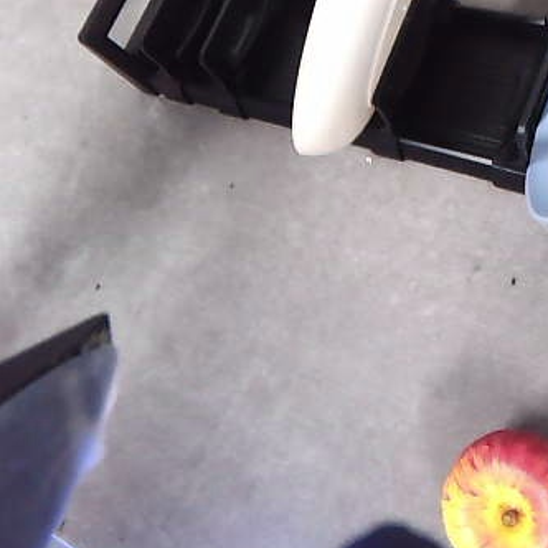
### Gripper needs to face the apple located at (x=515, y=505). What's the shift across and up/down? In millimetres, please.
63 to the right, 190 down

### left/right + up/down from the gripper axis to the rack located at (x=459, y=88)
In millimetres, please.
53 to the right, 42 down

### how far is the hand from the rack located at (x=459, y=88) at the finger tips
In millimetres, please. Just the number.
378

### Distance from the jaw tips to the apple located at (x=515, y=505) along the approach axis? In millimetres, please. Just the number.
156

